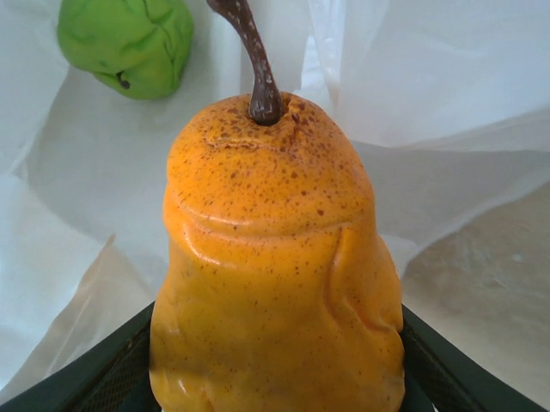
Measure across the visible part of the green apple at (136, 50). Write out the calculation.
Real span ≈ 6.9 cm
Endpoints: (61, 50), (189, 50)
Span in the image = 189 - 61 = 128 px
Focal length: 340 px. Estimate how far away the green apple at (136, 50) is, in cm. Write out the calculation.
Distance from the camera = focal length * real span / span in the image = 340 * 6.9 / 128 = 18.3 cm
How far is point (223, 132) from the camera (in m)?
0.076
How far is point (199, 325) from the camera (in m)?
0.067
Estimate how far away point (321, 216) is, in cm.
6.6
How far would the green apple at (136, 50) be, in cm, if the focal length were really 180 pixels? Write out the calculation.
Distance from the camera = focal length * real span / span in the image = 180 * 6.9 / 128 = 9.7 cm
